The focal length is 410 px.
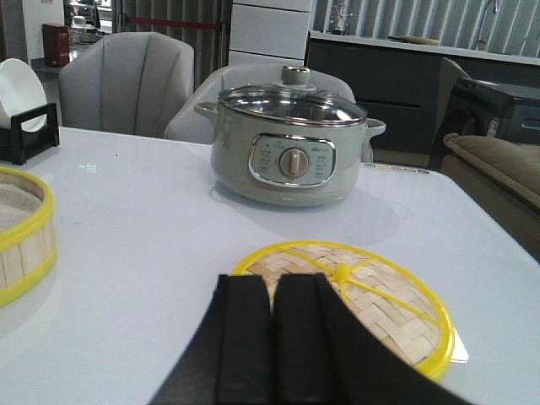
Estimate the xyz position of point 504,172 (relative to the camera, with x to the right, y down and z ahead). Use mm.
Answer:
(754, -64, 1335)

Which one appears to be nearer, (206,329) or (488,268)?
(206,329)

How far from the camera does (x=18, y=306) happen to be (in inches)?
14.84

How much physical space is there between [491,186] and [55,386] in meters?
1.398

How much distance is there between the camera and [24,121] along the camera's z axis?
2.193 feet

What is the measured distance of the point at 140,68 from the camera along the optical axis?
1.522m

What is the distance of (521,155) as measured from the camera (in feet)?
4.476

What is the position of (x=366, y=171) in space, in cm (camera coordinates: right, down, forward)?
(20.1, -4.3, 84.3)

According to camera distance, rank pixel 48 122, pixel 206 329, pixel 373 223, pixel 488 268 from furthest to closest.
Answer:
pixel 48 122, pixel 373 223, pixel 488 268, pixel 206 329

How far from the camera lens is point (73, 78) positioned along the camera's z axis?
1454mm

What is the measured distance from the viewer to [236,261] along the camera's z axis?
485 millimetres

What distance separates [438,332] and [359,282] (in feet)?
0.260

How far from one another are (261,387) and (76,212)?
535 millimetres

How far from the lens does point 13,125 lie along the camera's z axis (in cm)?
64.6

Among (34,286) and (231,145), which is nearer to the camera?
(34,286)

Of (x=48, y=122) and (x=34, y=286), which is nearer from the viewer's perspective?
(x=34, y=286)

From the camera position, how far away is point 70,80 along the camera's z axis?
1.452 metres

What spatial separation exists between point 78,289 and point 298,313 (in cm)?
36.8

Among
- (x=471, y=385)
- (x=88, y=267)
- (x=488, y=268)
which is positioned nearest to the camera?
(x=471, y=385)

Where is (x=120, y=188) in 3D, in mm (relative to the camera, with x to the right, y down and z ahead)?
(-224, -6, 636)

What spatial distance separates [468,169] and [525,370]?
1276 mm

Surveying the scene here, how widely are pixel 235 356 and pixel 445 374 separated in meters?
0.340

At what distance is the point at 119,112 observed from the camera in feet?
5.076
